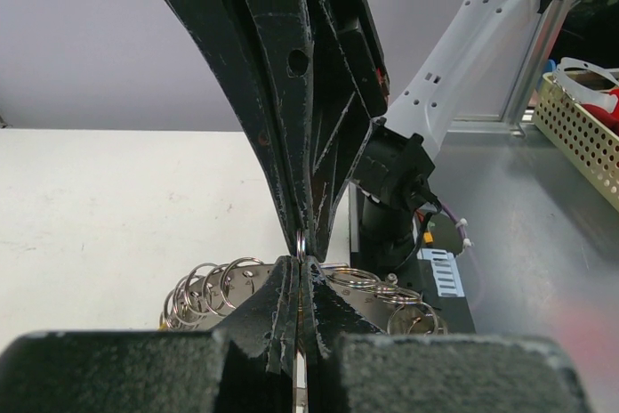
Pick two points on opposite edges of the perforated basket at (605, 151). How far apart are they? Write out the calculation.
Physical size ~ 7.2 cm
Edge pixels: (585, 176), (618, 137)
Apparent size = sqrt((618 - 585)**2 + (176 - 137)**2) = 51 px
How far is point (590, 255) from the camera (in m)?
0.474
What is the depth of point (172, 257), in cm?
47.8
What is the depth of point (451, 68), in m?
0.393
